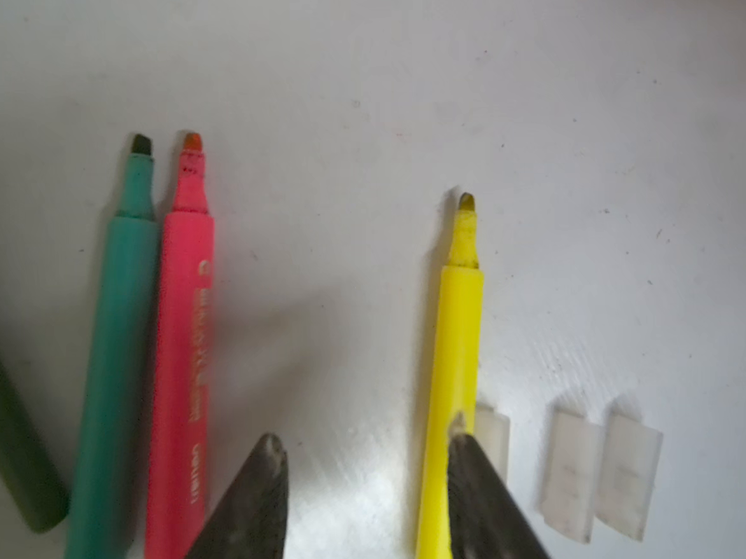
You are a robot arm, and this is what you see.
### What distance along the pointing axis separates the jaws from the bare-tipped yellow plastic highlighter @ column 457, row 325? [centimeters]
about 5.0 cm

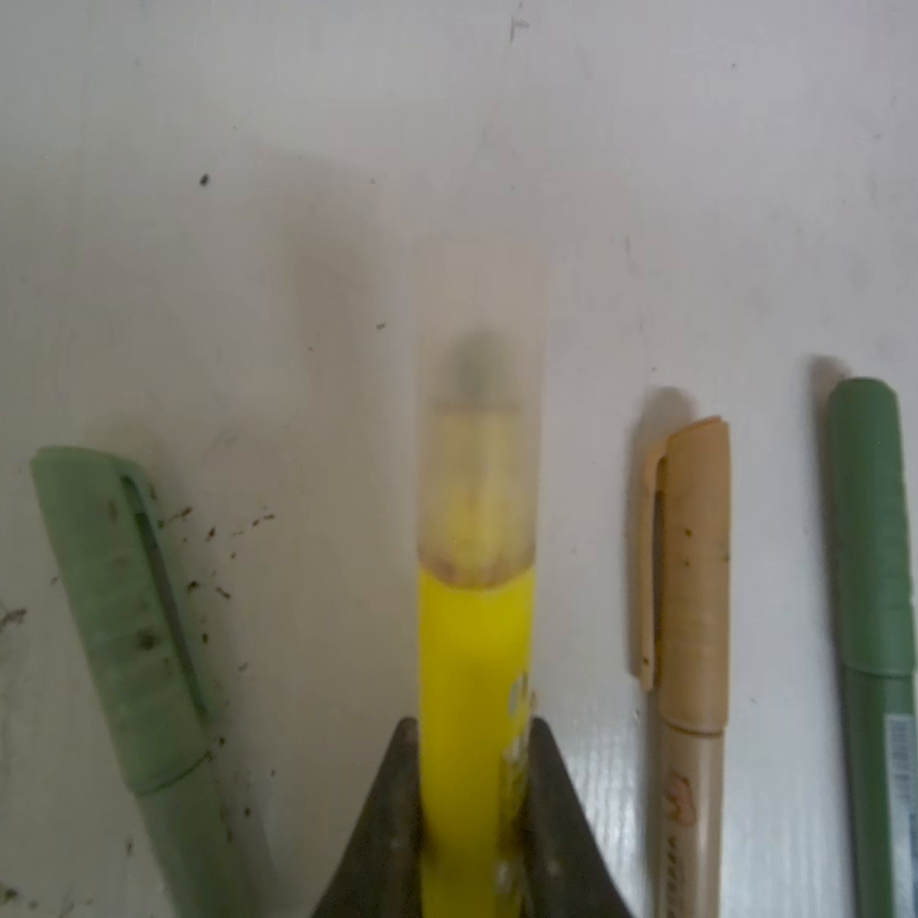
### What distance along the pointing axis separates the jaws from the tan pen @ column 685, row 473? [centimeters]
about 2.9 cm

